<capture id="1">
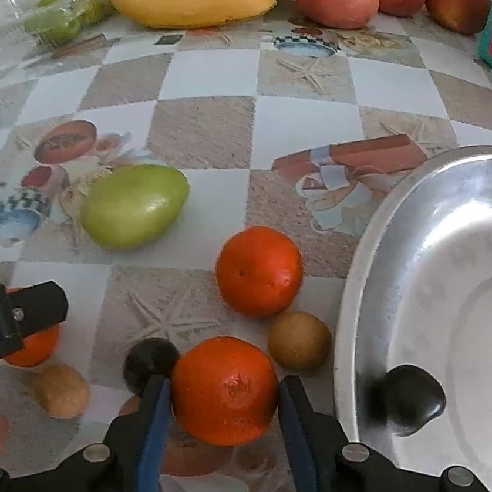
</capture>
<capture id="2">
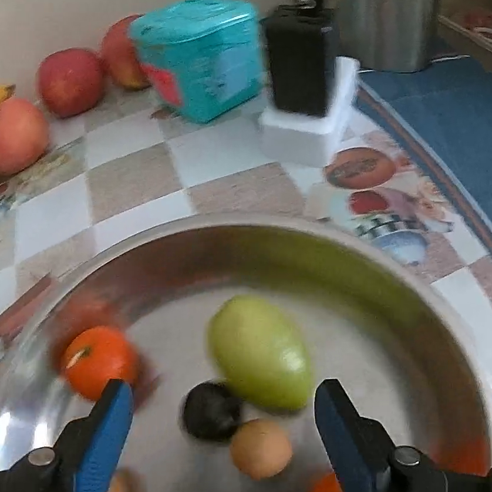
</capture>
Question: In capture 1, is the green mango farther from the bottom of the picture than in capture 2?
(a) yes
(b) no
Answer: a

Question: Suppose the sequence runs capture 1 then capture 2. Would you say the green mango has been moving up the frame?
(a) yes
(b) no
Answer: b

